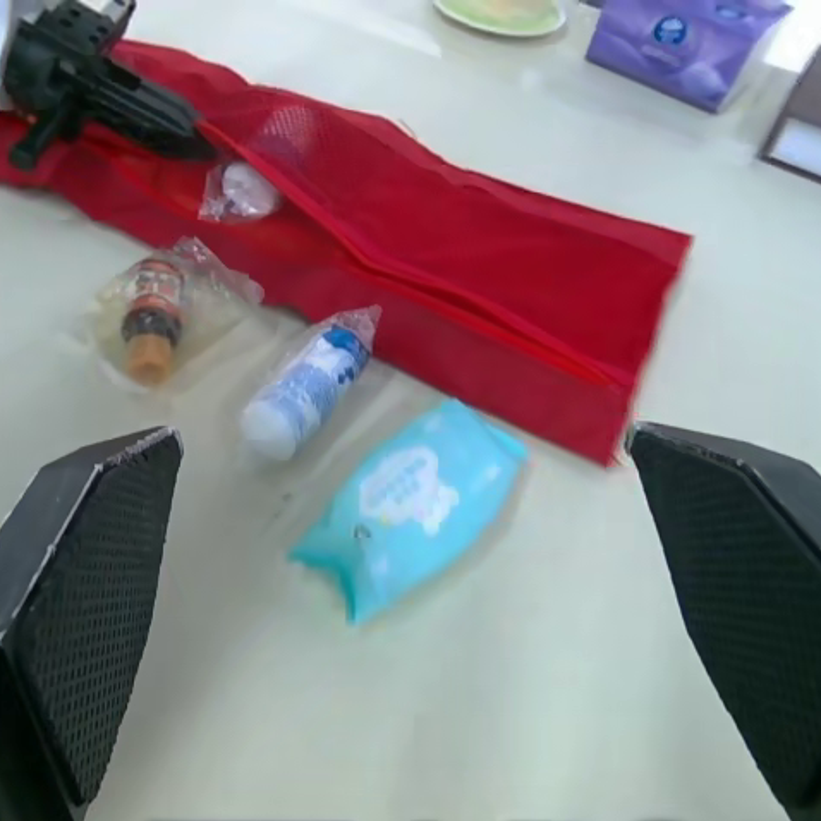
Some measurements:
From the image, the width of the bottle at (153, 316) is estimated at 2.4 cm.
